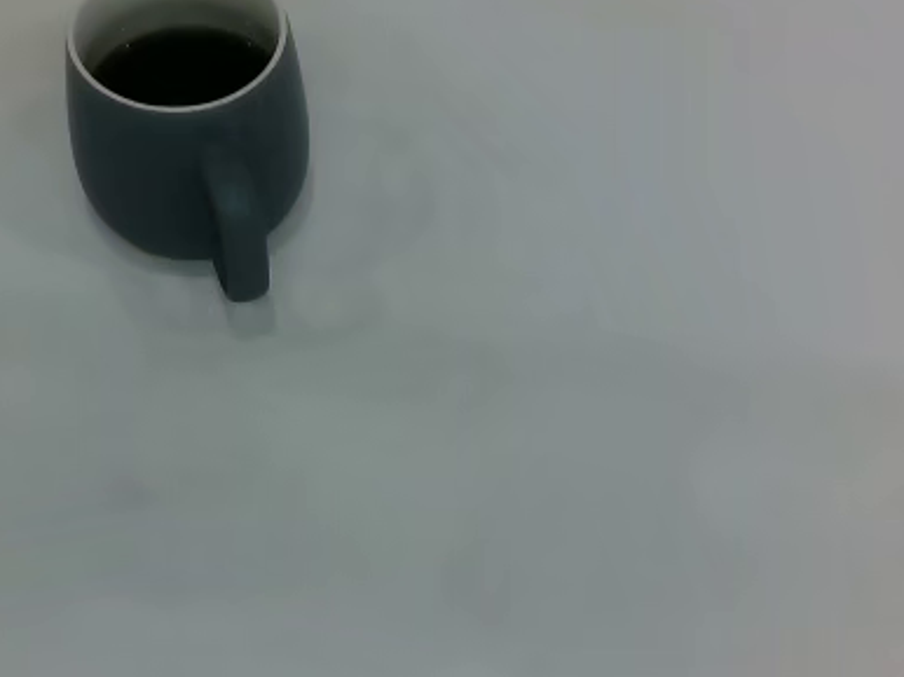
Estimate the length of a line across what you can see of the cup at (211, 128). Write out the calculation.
True size ≈ 9.1 cm
Edges: (72, 138), (305, 122)
Size in pixels = √((305 - 72)² + (138 - 122)²) = 234 px
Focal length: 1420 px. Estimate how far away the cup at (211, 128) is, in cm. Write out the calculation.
Depth = focal length · true size / size in pixels = 1420 · 9.1 / 234 = 55.2 cm
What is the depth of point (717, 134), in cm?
60.7
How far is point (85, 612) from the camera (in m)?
0.505
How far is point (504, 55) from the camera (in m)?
0.629
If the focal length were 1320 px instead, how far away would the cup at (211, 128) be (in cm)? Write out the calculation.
Depth = focal length · true size / size in pixels = 1320 · 9.1 / 234 = 51.3 cm
